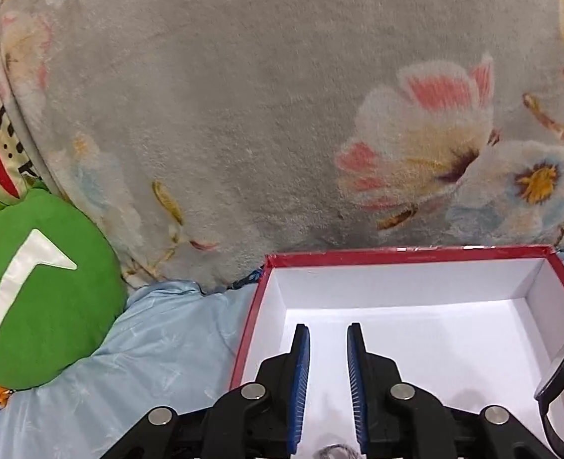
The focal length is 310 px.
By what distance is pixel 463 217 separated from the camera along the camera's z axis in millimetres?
354

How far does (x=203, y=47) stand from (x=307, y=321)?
0.322 meters

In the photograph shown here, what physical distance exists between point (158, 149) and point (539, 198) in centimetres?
48.5

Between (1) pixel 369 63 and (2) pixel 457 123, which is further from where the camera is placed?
(2) pixel 457 123

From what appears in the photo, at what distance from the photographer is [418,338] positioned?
301 mm

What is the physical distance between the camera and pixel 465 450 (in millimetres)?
53

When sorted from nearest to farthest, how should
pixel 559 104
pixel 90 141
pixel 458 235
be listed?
pixel 559 104, pixel 90 141, pixel 458 235

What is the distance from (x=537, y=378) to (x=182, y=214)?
0.473m

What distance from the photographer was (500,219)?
0.337m

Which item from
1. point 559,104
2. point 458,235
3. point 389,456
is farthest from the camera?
point 458,235

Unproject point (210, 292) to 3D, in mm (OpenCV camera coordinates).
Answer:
(-117, 99, 485)

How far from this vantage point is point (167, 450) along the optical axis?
0.054 m

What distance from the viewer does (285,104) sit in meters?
0.289

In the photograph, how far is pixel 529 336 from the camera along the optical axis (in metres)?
0.257

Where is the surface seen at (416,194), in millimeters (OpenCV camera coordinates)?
(157, -43, 338)

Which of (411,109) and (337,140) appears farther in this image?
(337,140)

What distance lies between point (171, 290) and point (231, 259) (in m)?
0.127

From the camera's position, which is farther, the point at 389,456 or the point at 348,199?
the point at 348,199

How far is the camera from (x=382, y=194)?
343mm

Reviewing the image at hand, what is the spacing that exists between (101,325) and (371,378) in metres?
0.483

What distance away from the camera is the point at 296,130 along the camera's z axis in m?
0.307

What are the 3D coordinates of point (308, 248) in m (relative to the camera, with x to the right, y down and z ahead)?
(0.035, 0.026, 0.420)

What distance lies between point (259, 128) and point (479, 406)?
1.185 feet
